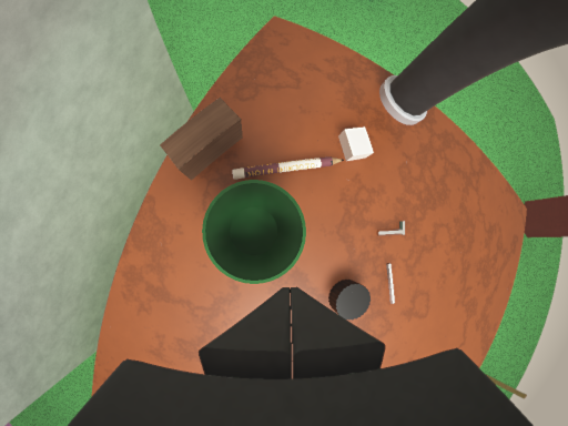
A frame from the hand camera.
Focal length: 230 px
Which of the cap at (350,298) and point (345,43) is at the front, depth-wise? cap at (350,298)
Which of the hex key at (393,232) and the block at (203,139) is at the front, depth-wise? block
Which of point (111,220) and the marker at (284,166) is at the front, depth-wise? marker at (284,166)
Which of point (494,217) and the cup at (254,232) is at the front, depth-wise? cup at (254,232)
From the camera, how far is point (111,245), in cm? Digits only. 74.0
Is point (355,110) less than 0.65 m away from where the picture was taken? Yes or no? yes
